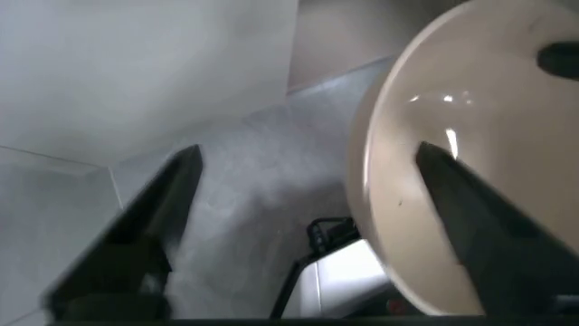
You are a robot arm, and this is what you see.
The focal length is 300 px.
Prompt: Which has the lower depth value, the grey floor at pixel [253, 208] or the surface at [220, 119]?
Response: surface at [220, 119]

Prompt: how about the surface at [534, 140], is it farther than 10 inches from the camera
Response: no

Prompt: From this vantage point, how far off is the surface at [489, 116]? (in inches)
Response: 6.1

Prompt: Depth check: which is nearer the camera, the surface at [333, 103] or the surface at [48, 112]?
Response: surface at [48, 112]

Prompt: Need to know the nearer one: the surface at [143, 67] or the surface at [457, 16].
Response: surface at [457, 16]

